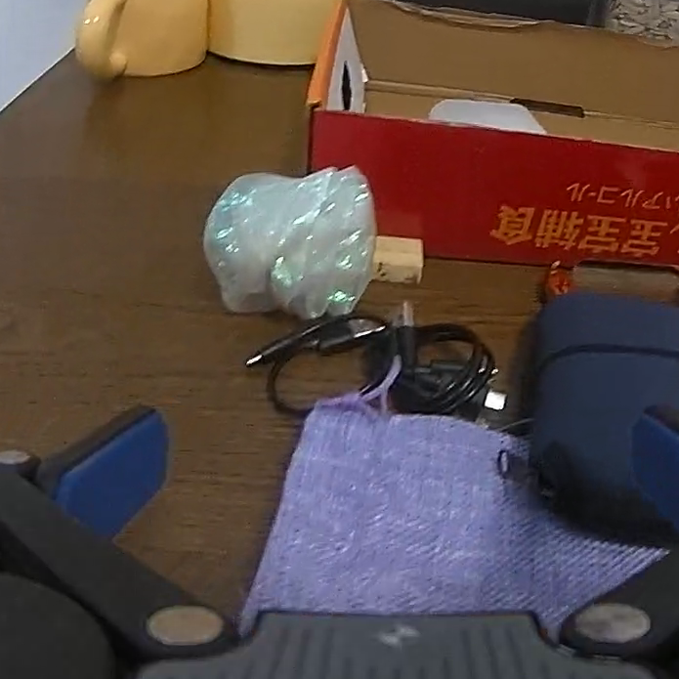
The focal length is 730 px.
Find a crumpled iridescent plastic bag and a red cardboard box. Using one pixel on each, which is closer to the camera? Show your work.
Crumpled iridescent plastic bag: pixel (290, 251), depth ≈ 26.7 cm
Red cardboard box: pixel (603, 207), depth ≈ 33.1 cm
Comparison: 26.7 < 33.1
Closer to the camera: crumpled iridescent plastic bag
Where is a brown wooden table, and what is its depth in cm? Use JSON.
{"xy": [36, 256], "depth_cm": 31.4}
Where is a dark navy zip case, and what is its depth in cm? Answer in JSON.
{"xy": [622, 393], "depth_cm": 21.4}
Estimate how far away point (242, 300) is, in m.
0.281
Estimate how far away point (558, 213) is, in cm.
33.2
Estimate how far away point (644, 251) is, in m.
0.346
